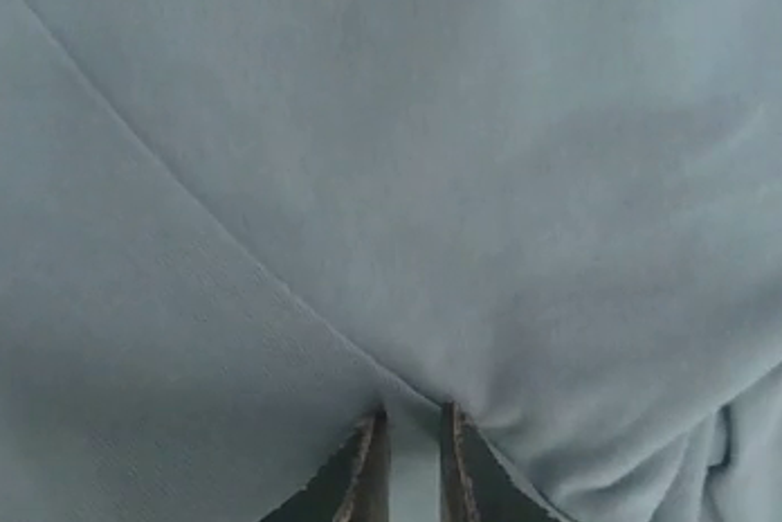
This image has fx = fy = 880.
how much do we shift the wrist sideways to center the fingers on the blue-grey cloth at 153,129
Around 3.6 centimeters to the left.
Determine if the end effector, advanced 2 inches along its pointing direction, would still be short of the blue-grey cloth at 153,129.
no
